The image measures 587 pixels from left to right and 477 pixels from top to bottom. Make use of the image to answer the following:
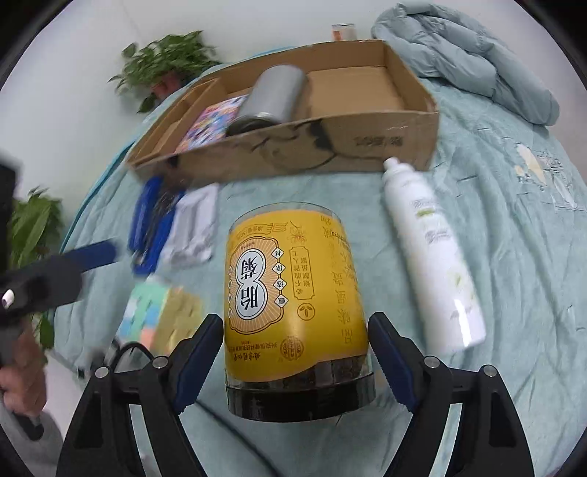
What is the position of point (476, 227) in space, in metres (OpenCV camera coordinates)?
(0.159, -0.025, 0.151)

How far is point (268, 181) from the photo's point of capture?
0.788 ft

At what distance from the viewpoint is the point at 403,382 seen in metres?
0.063

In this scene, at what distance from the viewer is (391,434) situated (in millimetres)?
106

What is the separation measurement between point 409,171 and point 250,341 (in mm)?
179

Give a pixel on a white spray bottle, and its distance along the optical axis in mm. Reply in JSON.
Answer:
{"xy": [429, 257], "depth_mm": 132}

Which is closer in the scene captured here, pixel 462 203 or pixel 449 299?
pixel 449 299

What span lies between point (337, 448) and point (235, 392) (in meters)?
0.092

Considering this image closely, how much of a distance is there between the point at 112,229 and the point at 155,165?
0.598 ft

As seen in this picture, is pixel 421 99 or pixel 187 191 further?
pixel 187 191

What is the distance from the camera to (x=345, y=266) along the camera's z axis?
0.113 m

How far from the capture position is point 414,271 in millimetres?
141

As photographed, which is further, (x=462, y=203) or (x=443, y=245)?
(x=462, y=203)

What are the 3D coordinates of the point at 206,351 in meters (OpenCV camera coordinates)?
(-0.036, 0.039, 0.084)

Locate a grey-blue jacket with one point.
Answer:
[470, 62]

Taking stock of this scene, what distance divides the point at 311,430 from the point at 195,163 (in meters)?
0.271

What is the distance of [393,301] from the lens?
0.150 meters

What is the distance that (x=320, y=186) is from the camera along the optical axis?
8.56 inches

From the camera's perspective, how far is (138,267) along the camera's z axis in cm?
22.9
